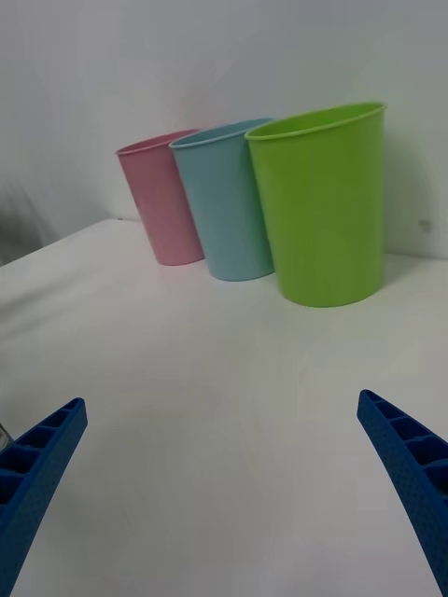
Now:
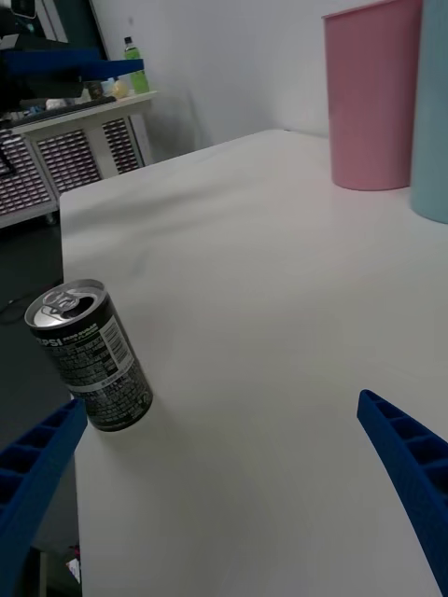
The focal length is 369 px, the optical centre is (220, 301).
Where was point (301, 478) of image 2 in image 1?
[145, 475]
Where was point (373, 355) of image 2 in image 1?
[186, 384]
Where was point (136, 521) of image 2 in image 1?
[35, 550]
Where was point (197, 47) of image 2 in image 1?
[24, 154]
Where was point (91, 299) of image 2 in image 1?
out of view
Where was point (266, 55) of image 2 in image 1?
[87, 163]
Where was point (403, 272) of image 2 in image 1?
[205, 322]
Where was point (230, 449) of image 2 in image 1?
[97, 476]
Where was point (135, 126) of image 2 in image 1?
out of view
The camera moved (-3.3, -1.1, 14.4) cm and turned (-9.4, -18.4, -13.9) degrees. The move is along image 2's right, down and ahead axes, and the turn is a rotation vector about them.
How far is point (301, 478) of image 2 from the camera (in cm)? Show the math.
Same point in image 1: (145, 475)
Lens distortion: small
Without the rotation = (145, 475) rotated by (9.4, 18.4, 13.9) degrees = (235, 395)
Parallax in y = 395 - 478 = -83 px
Pixels from centre = 395 - 301 = 94 px
Depth = (focal length × move down - pixels from centre × move ahead) / parallax = (369 × (-1.1) - 94 × 14.4) / (-83) = (-405.9 - 1353.6) / (-83) = -1759.5 / (-83) = 21.2 cm
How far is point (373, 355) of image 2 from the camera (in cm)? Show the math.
Same point in image 1: (186, 384)
Lens distortion: small
Without the rotation = (186, 384) rotated by (9.4, 18.4, 13.9) degrees = (293, 327)
Parallax in x = 293 - 373 = -80 px
Pixels from centre = 293 - 220 = 73 px
Depth = (focal length × move right - pixels from centre × move ahead) / parallax = (369 × (-3.3) - 73 × 14.4) / (-80) = (-1217.7 - 1051.2) / (-80) = -2268.9 / (-80) = 28.4 cm
